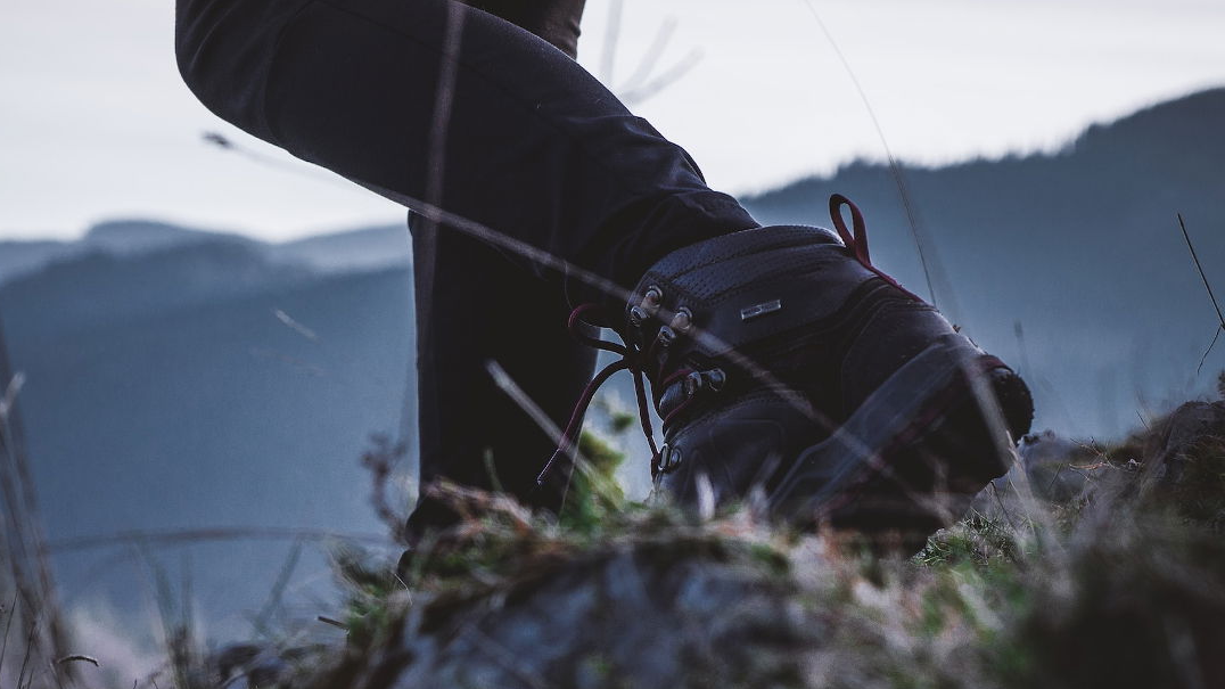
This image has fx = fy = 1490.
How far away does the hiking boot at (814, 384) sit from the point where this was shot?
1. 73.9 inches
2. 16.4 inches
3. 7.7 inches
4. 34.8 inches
4. 34.8 inches

